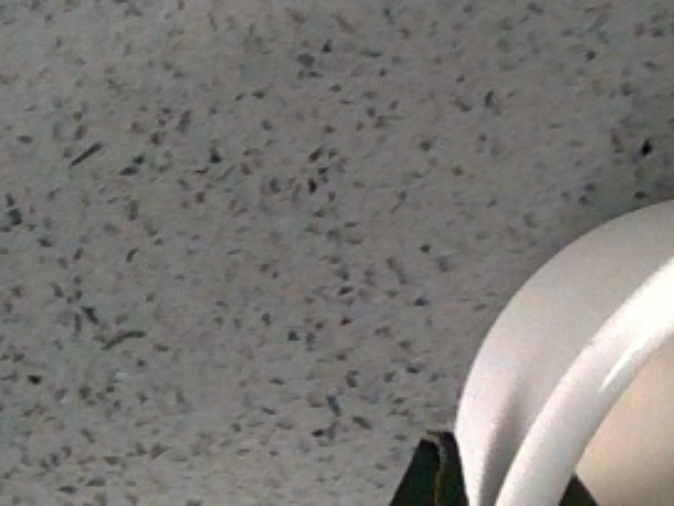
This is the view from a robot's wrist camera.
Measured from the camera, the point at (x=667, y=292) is 74 mm away.
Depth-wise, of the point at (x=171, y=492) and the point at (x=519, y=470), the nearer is the point at (x=519, y=470).
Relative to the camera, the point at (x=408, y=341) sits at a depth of 163 mm.
